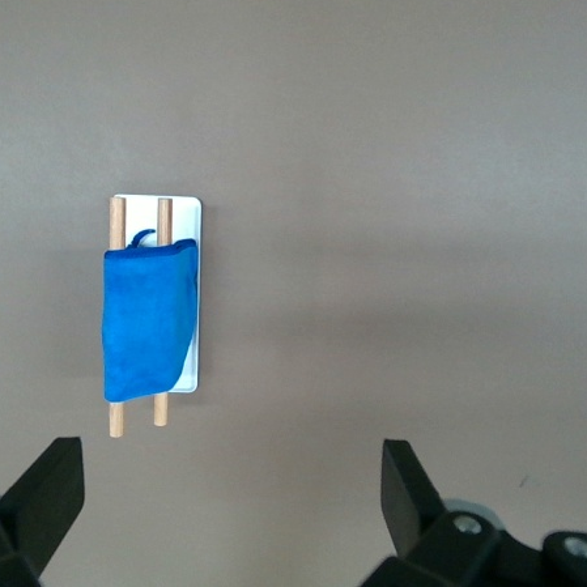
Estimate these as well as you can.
**Question:** How much does the wrist need to advance for the fingertips to be even with the towel at <149, 322>? No need to be exact.
**Answer:** approx. 338 millimetres

**Question:** Sideways adjustment for the towel at <149, 322>? No need to be exact.
**Answer:** left 104 millimetres

